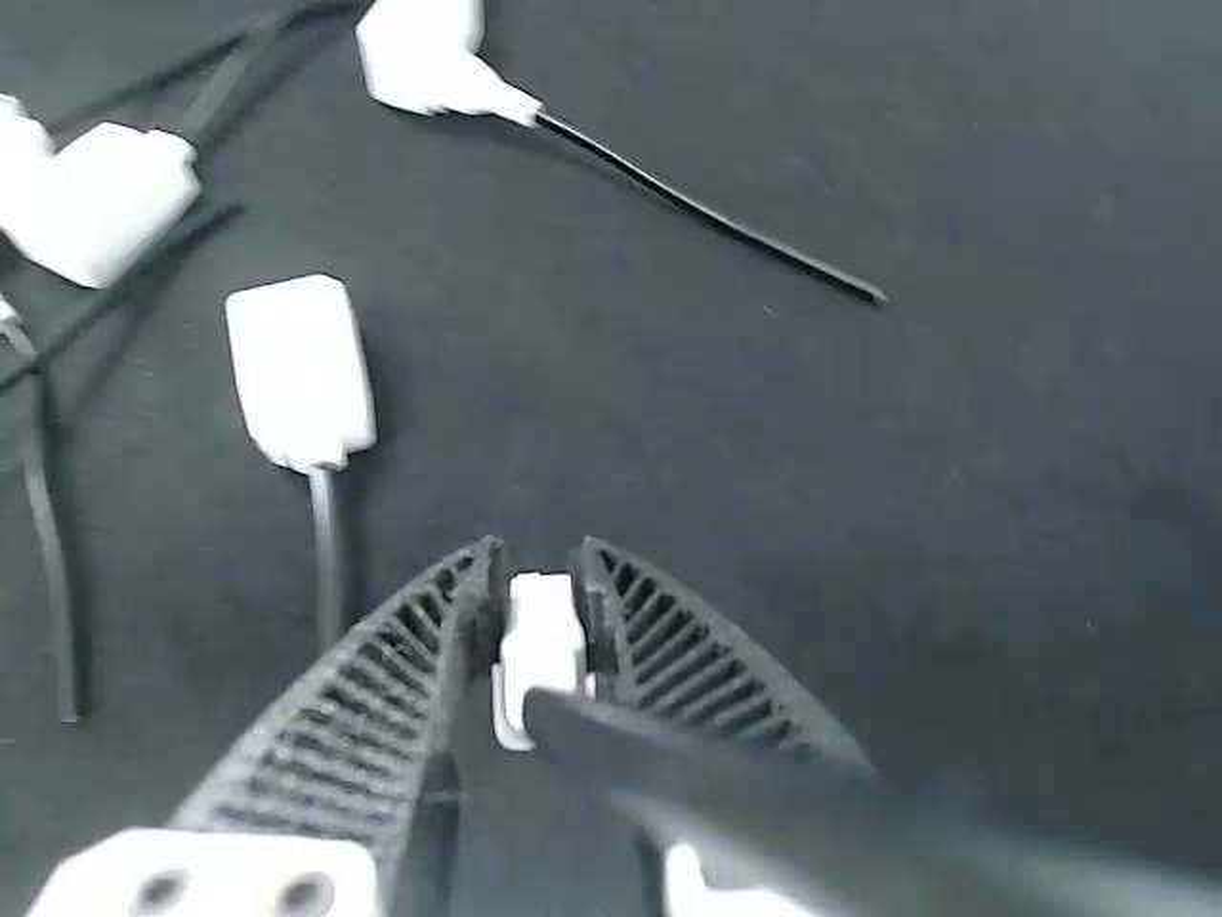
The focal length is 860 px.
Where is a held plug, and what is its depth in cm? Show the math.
Location: (539, 648)
Edges: (498, 663), (585, 658)
Span in pixels = sqrt((585 - 498)^2 + (663 - 658)^2) = 87 px
Actual span: about 1.2 cm
Depth = focal length * actual span / span in pixels = 860 * 1.2 / 87 = 11.9 cm
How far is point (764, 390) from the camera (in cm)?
24.9
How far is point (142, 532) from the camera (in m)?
0.23
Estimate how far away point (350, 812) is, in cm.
8.1
